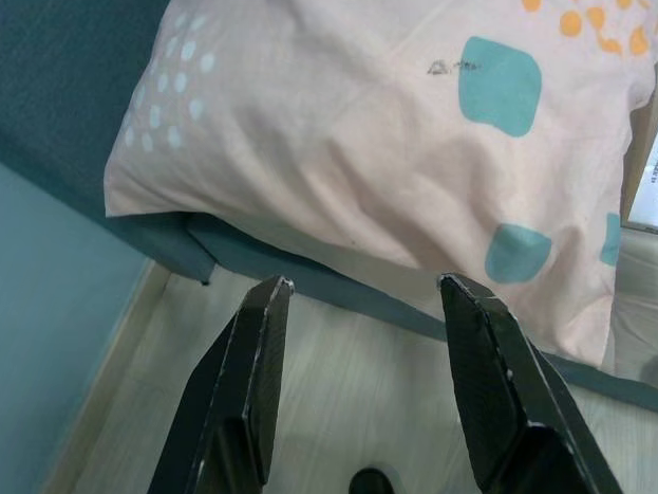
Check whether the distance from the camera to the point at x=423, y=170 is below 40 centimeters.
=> Yes
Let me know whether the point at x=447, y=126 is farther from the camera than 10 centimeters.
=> Yes
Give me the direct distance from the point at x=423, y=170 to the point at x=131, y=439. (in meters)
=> 0.700 meters
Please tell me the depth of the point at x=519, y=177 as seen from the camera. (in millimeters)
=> 236 millimeters
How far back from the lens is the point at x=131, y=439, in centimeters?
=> 71.7 centimeters
